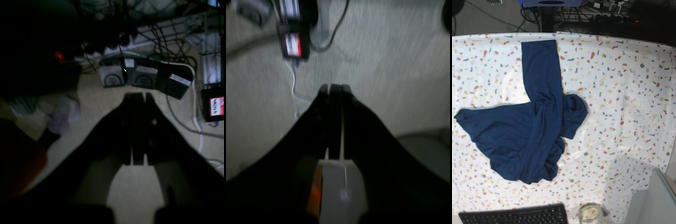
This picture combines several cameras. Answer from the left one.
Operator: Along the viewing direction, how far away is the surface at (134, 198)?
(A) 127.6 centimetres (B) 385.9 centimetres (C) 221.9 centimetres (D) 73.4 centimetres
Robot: (D)
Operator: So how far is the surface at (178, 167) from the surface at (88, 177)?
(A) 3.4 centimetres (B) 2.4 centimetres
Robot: (A)
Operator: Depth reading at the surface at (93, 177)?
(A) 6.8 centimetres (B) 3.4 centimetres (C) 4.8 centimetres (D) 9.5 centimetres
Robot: (A)
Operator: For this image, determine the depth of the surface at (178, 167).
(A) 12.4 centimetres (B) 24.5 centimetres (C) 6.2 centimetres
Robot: (C)
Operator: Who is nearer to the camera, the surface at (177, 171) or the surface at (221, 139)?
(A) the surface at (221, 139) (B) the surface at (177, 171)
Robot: (B)
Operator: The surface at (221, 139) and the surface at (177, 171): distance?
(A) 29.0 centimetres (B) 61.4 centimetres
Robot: (B)
